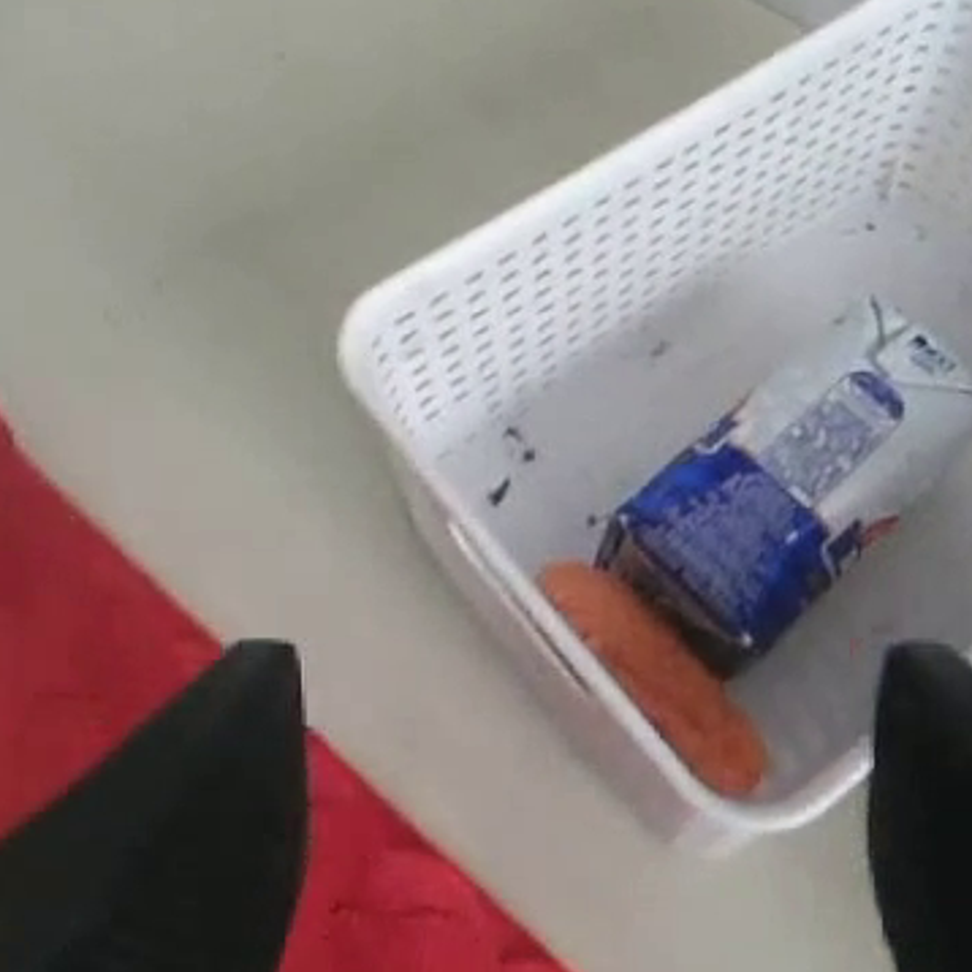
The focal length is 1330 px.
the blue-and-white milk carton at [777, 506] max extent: 4 in
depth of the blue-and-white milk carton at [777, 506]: 13 in
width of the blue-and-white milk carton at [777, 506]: 2 in
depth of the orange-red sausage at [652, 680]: 13 in
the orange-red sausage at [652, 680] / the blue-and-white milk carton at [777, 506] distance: 2 in
